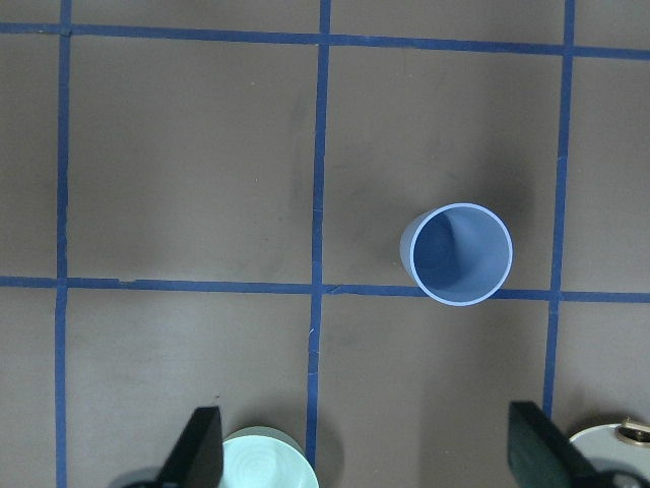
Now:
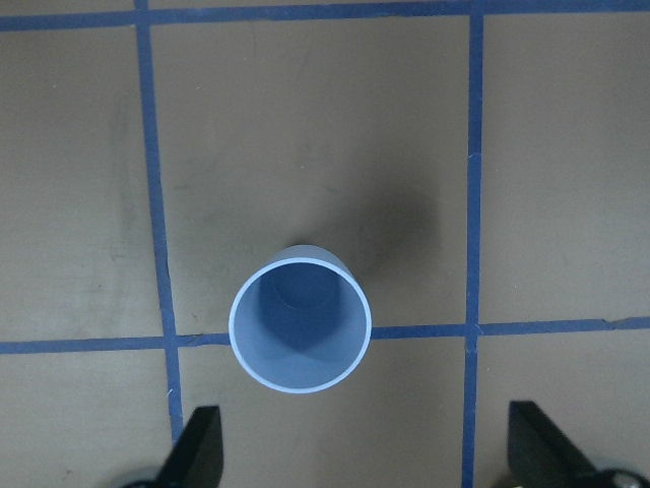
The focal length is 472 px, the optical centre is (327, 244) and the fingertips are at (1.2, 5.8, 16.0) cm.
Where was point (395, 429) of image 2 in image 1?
[489, 374]
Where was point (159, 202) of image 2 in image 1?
[321, 177]
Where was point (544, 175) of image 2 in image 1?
[615, 177]
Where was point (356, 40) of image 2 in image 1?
[479, 67]
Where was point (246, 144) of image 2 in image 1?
[391, 137]
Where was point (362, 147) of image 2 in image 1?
[477, 146]
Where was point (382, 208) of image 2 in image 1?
[489, 193]
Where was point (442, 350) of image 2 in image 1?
[530, 310]
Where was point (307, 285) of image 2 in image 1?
[427, 250]
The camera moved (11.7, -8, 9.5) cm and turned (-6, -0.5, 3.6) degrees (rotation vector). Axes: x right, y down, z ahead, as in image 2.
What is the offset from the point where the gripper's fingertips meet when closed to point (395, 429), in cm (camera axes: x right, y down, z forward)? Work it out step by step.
In image 1: (489, 374)
Lens distortion: small
With the camera's turn undone = (489, 374) rotated by (6, 0.5, -3.6) degrees = (496, 312)
Shift in y = 312 - 429 = -117 px
Pixels from centre = 312 - 244 = 68 px
Depth = (focal length · move down - pixels from centre · move ahead) / shift = (472 · (-8) - 68 · 9.5) / (-117) = (-3776 - 646) / (-117) = -4422 / (-117) = 37.8 cm
Right of the camera = (x - centre x) · depth / focal length = (395 - 327) · 37.8 / 472 = 5.4 cm
Down from the camera = (y - centre y) · depth / focal length = (429 - 244) · 37.8 / 472 = 14.8 cm
Offset = (right, down, depth) - fingertips = (5.4, 14.8, 37.8) - (1.2, 5.8, 16.0) = (4.2, 9.0, 21.8) cm
Between the fingers? no
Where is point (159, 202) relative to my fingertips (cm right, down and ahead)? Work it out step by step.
In image 1: (321, 177)
Lens distortion: small
With the camera's turn undone = (321, 177) rotated by (6, 0.5, -3.6) degrees = (319, 126)
Shift in x = 319 - 159 = 160 px
Pixels from centre = 319 - 327 = -8 px
Depth = (focal length · move right - pixels from centre · move ahead) / shift = (472 · 11.7 - (-8) · 9.5) / 160 = (5522.4 - (-76)) / 160 = 5598.4 / 160 = 35.0 cm
Right of the camera = (x - centre x) · depth / focal length = (159 - 327) · 35.0 / 472 = -12.5 cm
Down from the camera = (y - centre y) · depth / focal length = (202 - 244) · 35.0 / 472 = -3.1 cm
Offset = (right, down, depth) - fingertips = (-12.5, -3.1, 35.0) - (1.2, 5.8, 16.0) = (-13.7, -8.9, 19.0) cm
Between the fingers? no
